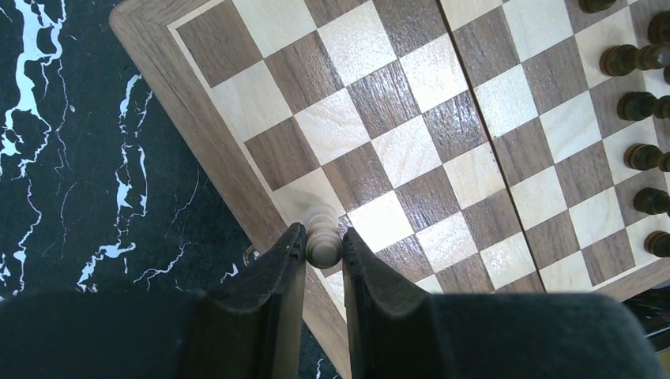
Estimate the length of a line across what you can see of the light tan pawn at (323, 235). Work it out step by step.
Real size ≈ 1.2 cm
Endpoints: (307, 237), (338, 235)
Apparent size = √((338 - 307)² + (237 - 235)²) = 31 px
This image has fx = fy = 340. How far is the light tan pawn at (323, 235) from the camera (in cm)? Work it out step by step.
Depth = focal length × real size / apparent size = 340 × 1.2 / 31 = 13.2 cm
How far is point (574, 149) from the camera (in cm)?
19.1
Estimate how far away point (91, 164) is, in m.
0.20
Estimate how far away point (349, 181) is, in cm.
18.8
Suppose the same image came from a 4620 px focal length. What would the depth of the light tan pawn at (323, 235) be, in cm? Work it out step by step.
Depth = focal length × real size / apparent size = 4620 × 1.2 / 31 = 178.8 cm
